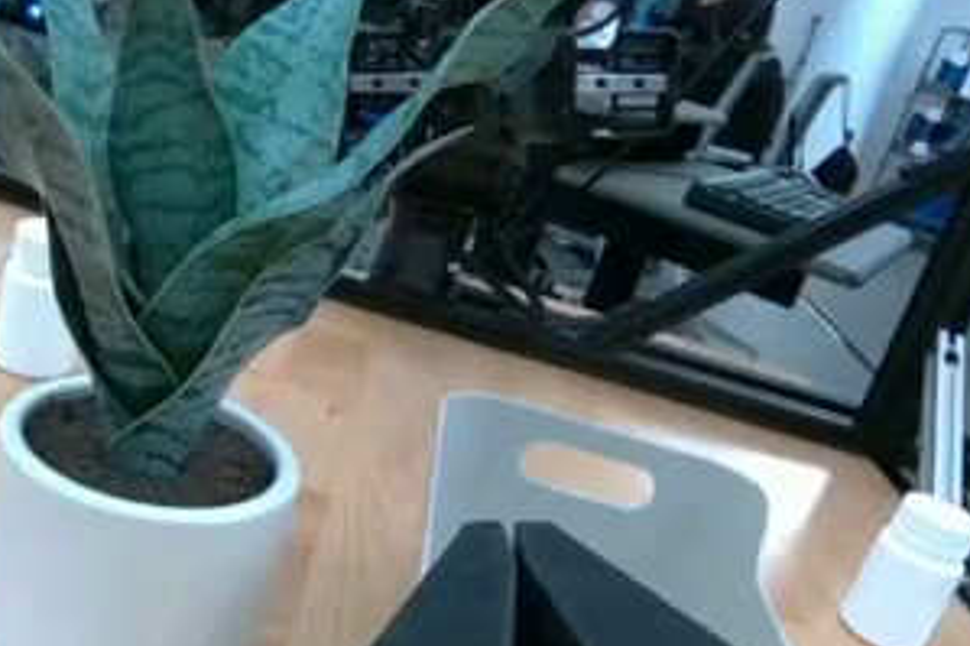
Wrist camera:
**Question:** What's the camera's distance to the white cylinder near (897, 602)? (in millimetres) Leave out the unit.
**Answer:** 496

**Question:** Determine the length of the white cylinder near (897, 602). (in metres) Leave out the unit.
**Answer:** 0.077

